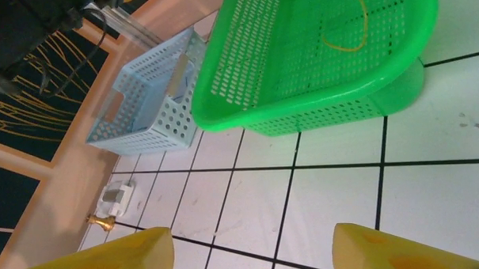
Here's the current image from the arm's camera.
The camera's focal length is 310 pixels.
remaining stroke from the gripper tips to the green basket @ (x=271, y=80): 0.35 meters.
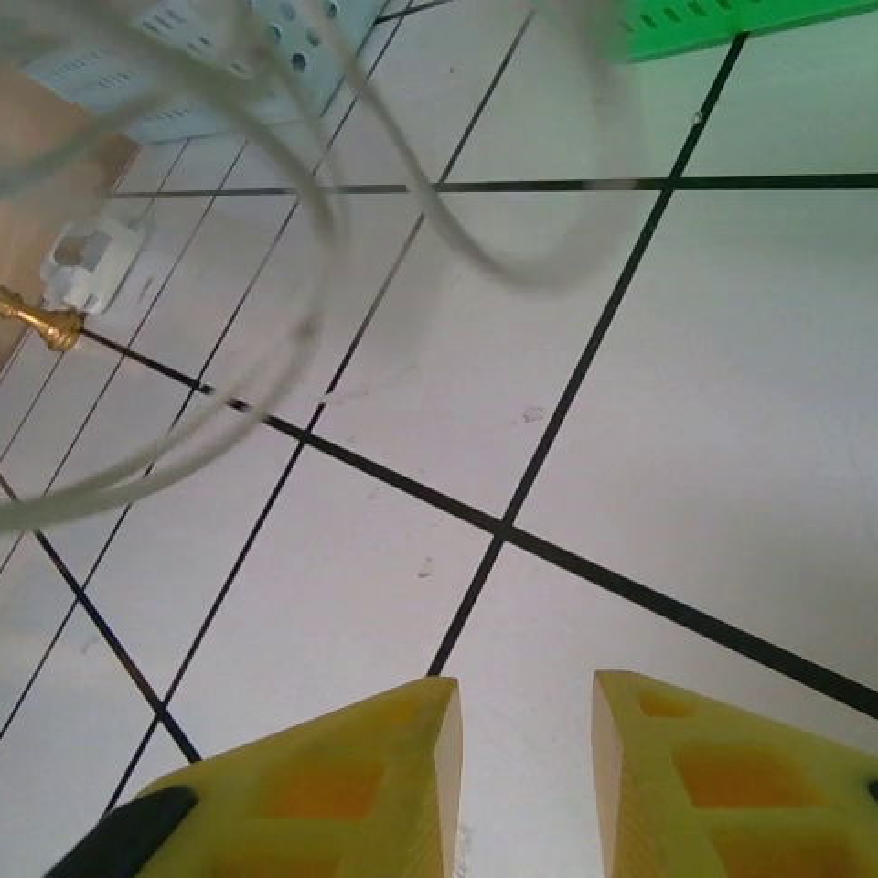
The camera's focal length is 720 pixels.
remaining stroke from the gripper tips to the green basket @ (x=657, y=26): 0.15 meters.
